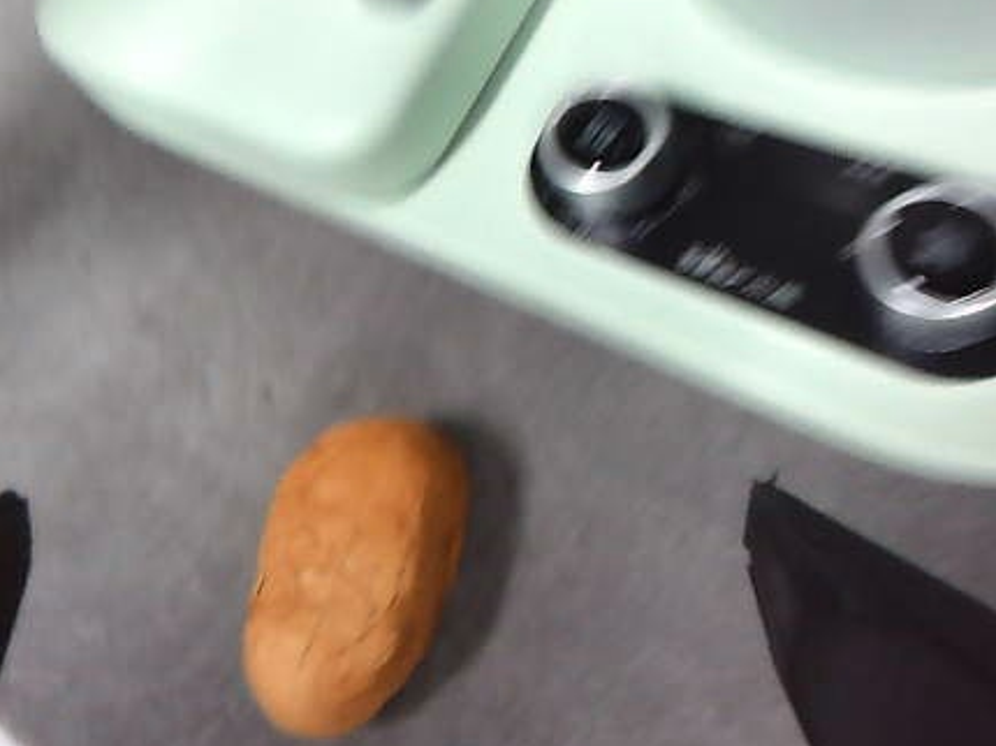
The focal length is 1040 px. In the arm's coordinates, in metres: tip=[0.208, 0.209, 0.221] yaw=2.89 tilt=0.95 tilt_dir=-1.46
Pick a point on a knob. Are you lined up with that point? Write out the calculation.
Knob: pixel (948, 253)
Going straight down, the gripper lands at: (712, 702)
Gap right in the image ≈ 0.077 m
Gap up in the image ≈ 0.084 m
Image right, in the arm's axes = (cos(yaw), sin(yaw)) = (cos(2.89), sin(2.89)) = (-0.969, 0.249)
Image up, in the arm's axes = (-sin(yaw), cos(yaw)) = (-0.249, -0.969)
Move = gap right × image right + gap up × image up = 0.077 × (-0.969, 0.249) + 0.084 × (-0.249, -0.969) = (-0.096, -0.062) m
New position = tip + move = (0.208, 0.209) + (-0.096, -0.062) = (0.112, 0.147) m
Length of the move = √((-0.096)² + (-0.062)²) = 0.114 m
Lined up (within 0.02 m)? 0.114 ≥ 0.02, so no
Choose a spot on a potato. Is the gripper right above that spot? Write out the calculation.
Potato: pixel (364, 524)
Going straight down, the gripper lands at: (712, 702)
Gap right in the image ≈ -0.078 m
Gap up in the image ≈ 0.043 m
Image right, in the arm's axes = (cos(yaw), sin(yaw)) = (cos(2.89), sin(2.89)) = (-0.969, 0.249)
Image up, in the arm's axes = (-sin(yaw), cos(yaw)) = (-0.249, -0.969)
Move = gap right × image right + gap up × image up = -0.078 × (-0.969, 0.249) + 0.043 × (-0.249, -0.969) = (0.065, -0.061) m
New position = tip + move = (0.208, 0.209) + (0.065, -0.061) = (0.273, 0.148) m
Length of the move = √(0.065² + (-0.061)²) = 0.089 m
Lined up (within 0.02 m)? 0.089 ≥ 0.02, so no
